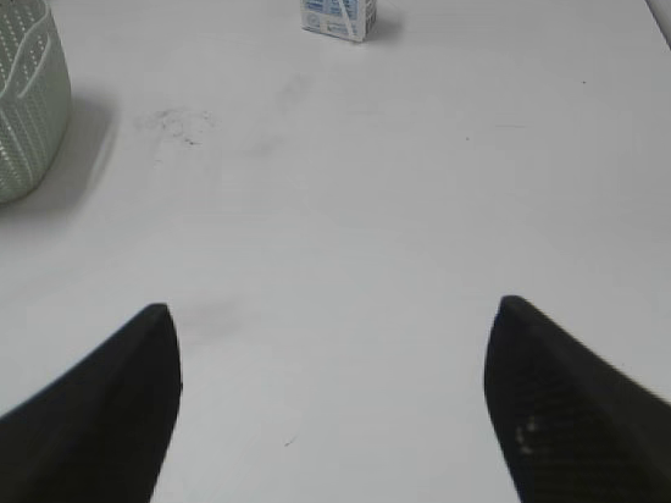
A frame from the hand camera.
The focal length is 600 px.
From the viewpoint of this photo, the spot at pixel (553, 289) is 0.391 meters away.
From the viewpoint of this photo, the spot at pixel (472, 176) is 0.452 meters away.
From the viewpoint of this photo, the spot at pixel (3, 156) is 0.403 meters away.
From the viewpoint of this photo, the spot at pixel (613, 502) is 0.075 meters away.
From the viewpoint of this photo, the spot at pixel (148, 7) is 0.605 meters away.
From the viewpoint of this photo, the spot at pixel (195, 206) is 0.445 meters away.
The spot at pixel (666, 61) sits 0.520 meters from the camera.
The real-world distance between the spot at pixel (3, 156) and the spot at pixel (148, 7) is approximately 0.275 meters.
